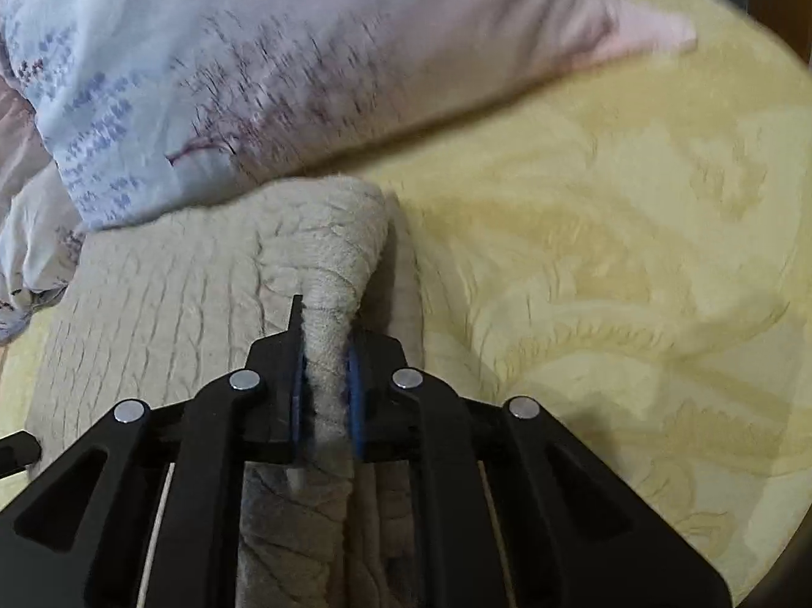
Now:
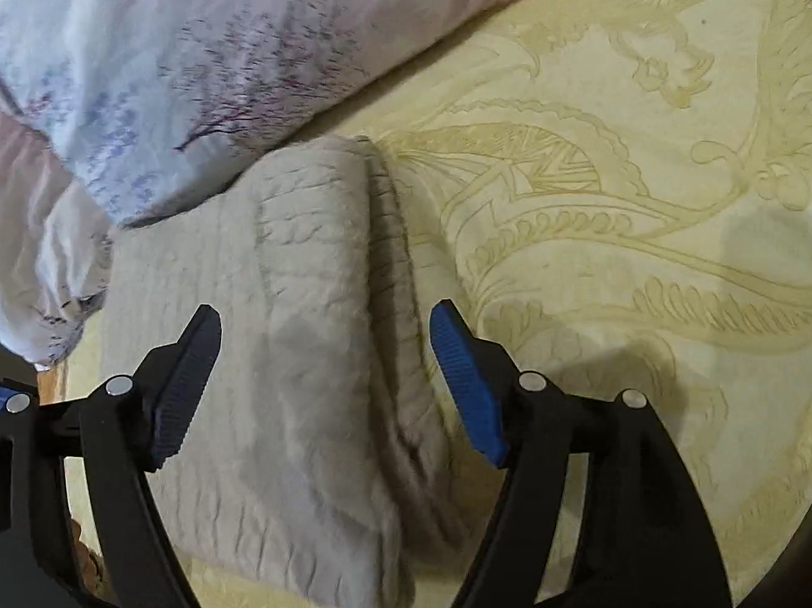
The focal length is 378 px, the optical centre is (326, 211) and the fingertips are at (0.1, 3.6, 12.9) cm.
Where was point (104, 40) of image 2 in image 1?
[117, 13]
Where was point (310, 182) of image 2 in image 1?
[317, 223]
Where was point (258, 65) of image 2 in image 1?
[285, 82]
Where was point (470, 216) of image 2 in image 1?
[503, 311]
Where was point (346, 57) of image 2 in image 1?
[386, 97]
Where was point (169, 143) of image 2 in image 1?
[161, 149]
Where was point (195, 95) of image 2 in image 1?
[203, 100]
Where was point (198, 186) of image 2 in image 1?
[181, 207]
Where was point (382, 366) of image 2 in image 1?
[374, 473]
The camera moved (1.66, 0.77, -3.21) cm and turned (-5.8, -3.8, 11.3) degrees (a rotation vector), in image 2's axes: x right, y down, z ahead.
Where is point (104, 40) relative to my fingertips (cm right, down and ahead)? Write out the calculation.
Same point in image 1: (117, 13)
Lens distortion: too large to triangulate
Estimated depth ≈ 19.0 cm
Right of the camera ≈ -14.0 cm
Down from the camera ≈ -10.8 cm
Offset = (right, down, depth) - fingertips = (-14.0, -10.8, 19.0) - (0.1, 3.6, 12.9) = (-14.1, -14.4, 6.1) cm
Between the fingers? no
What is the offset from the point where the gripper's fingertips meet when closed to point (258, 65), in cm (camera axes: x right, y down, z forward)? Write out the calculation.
Same point in image 1: (285, 82)
Lens distortion: too large to triangulate
Estimated depth ≈ 20.0 cm
Right of the camera ≈ -3.8 cm
Down from the camera ≈ -8.2 cm
Offset = (right, down, depth) - fingertips = (-3.8, -8.2, 20.0) - (0.1, 3.6, 12.9) = (-3.9, -11.8, 7.1) cm
Between the fingers? no
